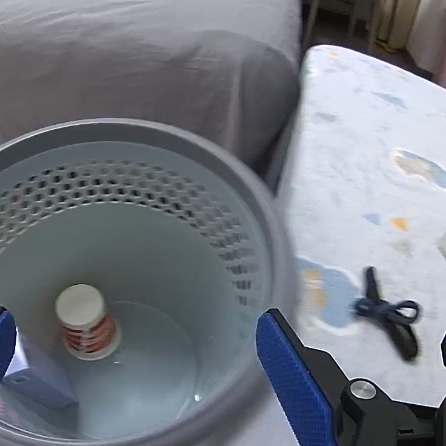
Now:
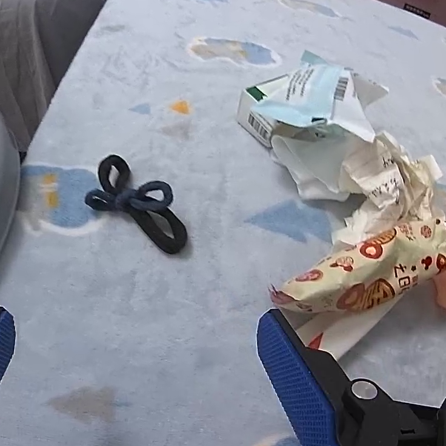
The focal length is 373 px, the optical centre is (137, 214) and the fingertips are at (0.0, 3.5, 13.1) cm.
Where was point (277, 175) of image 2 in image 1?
out of view
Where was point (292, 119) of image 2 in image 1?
out of view
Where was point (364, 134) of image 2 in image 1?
out of view
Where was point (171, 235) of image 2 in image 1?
[407, 344]
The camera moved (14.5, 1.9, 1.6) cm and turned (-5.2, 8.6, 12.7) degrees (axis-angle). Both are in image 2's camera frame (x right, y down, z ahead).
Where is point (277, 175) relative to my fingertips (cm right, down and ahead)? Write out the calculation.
Same point in image 1: out of view, so can't triangulate
Depth by eye ≈ 23.2 cm
Right of the camera ≈ 9.2 cm
Down from the camera ≈ -2.6 cm
From the fingertips = (right, down, depth) - fingertips = (9.2, -2.6, 23.2) - (0.0, 3.5, 13.1) = (9.2, -6.1, 10.1) cm
Would closing now pinch that exact spot? no
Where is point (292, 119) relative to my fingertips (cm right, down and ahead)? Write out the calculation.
Same point in image 1: out of view, so can't triangulate
Depth by eye ≈ 19.5 cm
Right of the camera ≈ 8.8 cm
Down from the camera ≈ -5.4 cm
From the fingertips = (right, down, depth) - fingertips = (8.8, -5.4, 19.5) - (0.0, 3.5, 13.1) = (8.8, -8.9, 6.4) cm
Would closing now pinch that exact spot? no
